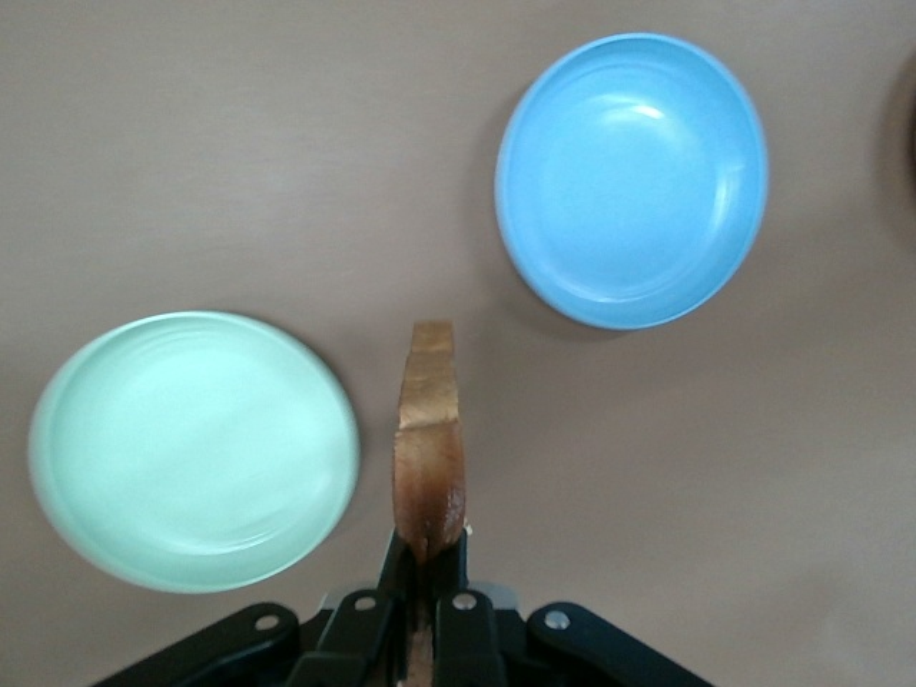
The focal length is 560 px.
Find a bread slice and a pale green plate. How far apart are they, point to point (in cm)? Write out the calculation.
Bread slice: at (430, 460), depth ≈ 13.4 cm
Pale green plate: at (86, 485), depth ≈ 37.2 cm
Gap across the image ≈ 25.5 cm
Depth gap = 37.2 - 13.4 = 23.8 cm
Straight-line distance = √(gap across the image² + depth gap²) = √(25.5² + 23.8²) = 34.9 cm
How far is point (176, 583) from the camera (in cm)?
38.6
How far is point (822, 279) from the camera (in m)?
0.446
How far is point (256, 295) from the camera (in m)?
0.377
